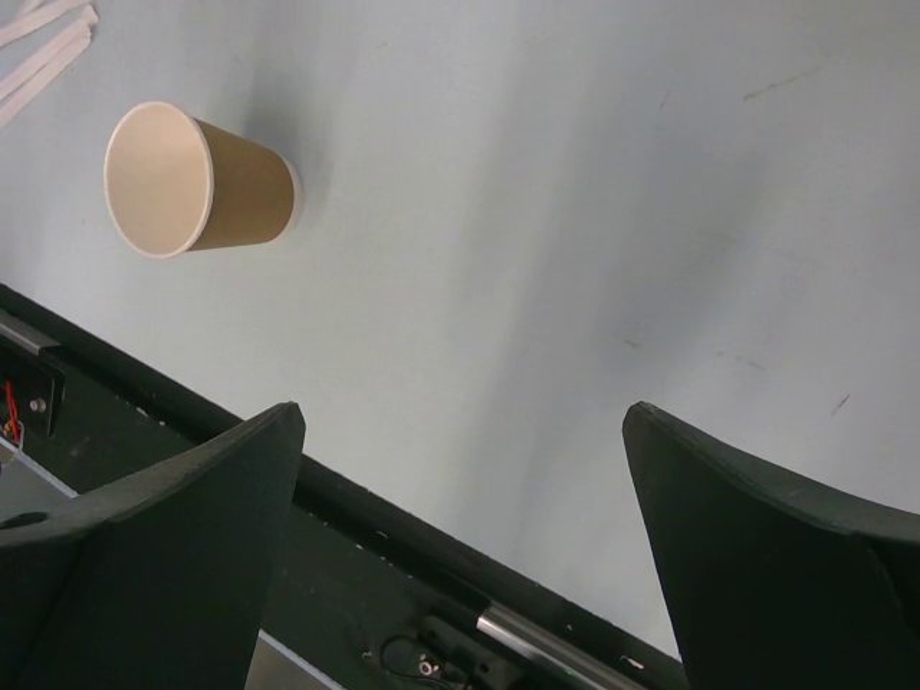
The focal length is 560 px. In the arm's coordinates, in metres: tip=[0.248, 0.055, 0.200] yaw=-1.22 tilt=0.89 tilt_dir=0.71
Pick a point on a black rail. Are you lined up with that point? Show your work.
Black rail: pixel (431, 575)
Going straight down, the gripper lands at: (597, 354)
Offset right in the image ≈ -0.113 m
Offset up in the image ≈ -0.157 m
Image right, in the arm's axes = (cos(yaw), sin(yaw)) = (cos(-1.22), sin(-1.22)) = (0.344, -0.939)
Image up, in the arm's axes = (-sin(yaw), cos(yaw)) = (0.939, 0.344)
Move = offset right · image right + offset up · image up = -0.113 · (0.344, -0.939) + (-0.157) · (0.939, 0.344) = (-0.186, 0.052) m
Target = tip + move = (0.248, 0.055) + (-0.186, 0.052) = (0.062, 0.107) m
Distance to move = √((-0.186)² + 0.052²) = 0.193 m
Lined up (within 0.02 m)? 0.193 ≥ 0.02, so no
